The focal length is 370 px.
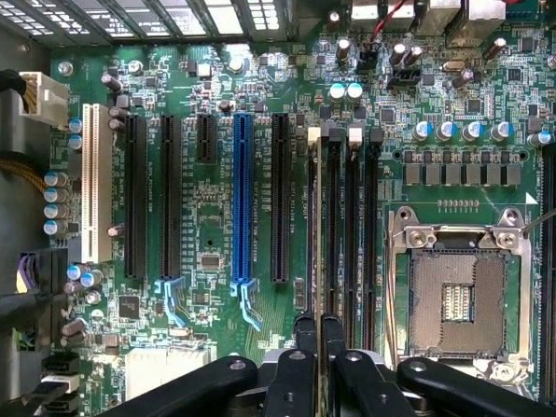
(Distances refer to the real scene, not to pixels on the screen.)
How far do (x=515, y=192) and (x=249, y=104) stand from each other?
0.15 metres

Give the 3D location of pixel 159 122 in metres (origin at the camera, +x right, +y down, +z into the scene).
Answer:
(-0.068, -0.049, 0.211)

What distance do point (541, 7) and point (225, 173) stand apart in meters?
0.19

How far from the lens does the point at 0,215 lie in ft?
0.62

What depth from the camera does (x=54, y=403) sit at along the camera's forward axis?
0.673 ft

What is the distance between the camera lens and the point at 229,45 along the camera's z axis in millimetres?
208

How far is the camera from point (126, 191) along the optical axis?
0.666 feet

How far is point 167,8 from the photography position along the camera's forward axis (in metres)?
0.18

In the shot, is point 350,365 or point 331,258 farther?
point 331,258

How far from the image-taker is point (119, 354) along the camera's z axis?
21.1cm

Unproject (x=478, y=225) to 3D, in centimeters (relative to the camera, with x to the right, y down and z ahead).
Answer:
(10.7, 0.9, 19.2)

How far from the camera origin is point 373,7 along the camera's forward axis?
0.19 m

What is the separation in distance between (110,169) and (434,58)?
0.19 metres

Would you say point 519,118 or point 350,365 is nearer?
point 350,365

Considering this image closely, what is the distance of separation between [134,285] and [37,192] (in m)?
0.08

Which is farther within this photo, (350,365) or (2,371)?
(2,371)

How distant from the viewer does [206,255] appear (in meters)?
0.21

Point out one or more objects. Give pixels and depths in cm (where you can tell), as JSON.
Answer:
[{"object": "ram", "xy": [317, 234]}, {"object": "empty processor socket", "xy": [458, 298], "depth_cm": 19.3}]
